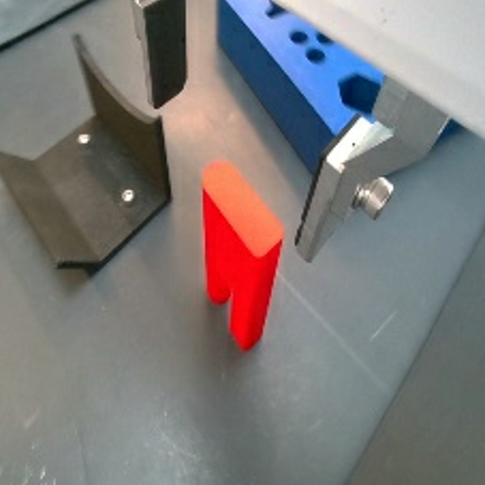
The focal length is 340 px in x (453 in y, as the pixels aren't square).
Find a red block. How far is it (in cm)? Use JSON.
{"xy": [242, 238], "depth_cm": 16.9}
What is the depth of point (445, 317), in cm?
24.2
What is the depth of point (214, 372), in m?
0.24
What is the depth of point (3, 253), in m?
0.29
